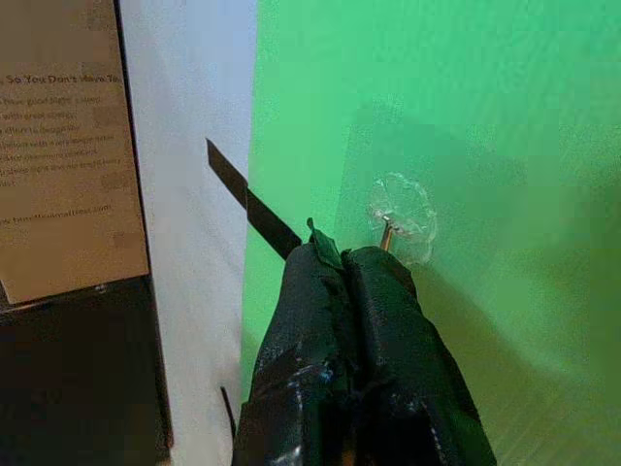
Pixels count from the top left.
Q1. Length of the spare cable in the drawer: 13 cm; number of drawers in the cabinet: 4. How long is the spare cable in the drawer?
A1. 13 cm

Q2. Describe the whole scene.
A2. A dark gripper reaches in from the bottom toward a clear adhesive patch with a metal hook on a bright green surface. A dark strip slants across the edge between the green surface and a pale area. On the left there is a brown cardboard box with printing, with a dark area below it.

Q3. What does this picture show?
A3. It shows a black gripper close to a clear stick-on hook on a green surface, with a pale strip and a cardboard box to the left.

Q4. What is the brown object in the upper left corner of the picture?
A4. It looks like a cardboard box with printed text on it.

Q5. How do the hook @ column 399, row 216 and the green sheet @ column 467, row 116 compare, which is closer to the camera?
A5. green sheet

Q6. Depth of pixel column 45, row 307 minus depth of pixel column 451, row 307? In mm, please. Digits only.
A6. 408

